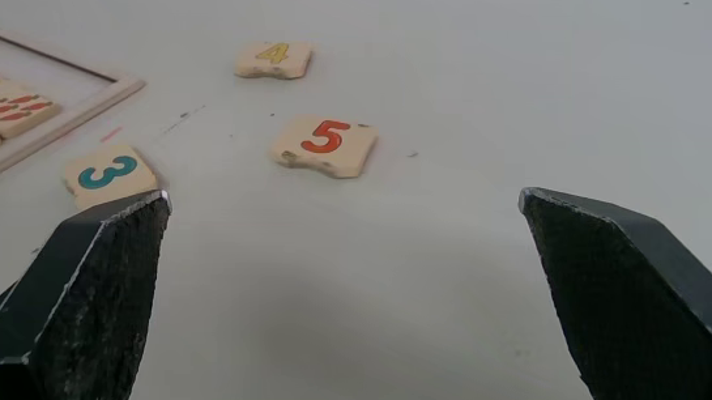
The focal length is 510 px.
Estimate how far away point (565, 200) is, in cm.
8.7
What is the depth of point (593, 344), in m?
0.08
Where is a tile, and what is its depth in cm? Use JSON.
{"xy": [331, 147], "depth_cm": 18.9}
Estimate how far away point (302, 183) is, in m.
0.18
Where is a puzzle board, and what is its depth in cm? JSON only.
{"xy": [81, 90], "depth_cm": 23.9}
